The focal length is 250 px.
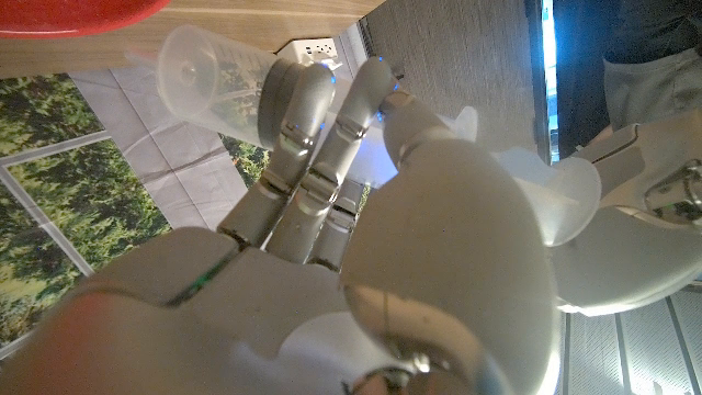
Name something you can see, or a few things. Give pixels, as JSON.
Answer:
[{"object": "syringe barrel", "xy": [210, 70]}]

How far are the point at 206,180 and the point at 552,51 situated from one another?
1.797 m

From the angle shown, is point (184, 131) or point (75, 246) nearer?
point (75, 246)

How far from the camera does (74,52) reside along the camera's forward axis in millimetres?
313

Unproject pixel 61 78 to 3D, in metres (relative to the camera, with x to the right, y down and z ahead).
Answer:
(-0.415, -0.167, 0.349)

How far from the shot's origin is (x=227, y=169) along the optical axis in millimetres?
498

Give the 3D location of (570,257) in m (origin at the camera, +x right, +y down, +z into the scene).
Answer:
(0.114, 0.025, 0.129)

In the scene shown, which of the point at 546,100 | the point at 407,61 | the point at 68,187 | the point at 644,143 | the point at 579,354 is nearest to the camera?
the point at 644,143

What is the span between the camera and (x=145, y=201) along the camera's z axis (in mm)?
408

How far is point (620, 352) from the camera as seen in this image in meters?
1.139

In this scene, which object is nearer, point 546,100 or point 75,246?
point 75,246

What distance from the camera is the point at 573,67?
1335 mm

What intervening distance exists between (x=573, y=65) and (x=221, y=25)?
1.737 meters

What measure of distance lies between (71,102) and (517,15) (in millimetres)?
1773

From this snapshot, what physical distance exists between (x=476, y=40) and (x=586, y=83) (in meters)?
0.613

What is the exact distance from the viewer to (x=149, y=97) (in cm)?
41.5

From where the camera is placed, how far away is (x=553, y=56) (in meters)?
1.362

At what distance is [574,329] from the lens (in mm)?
1315
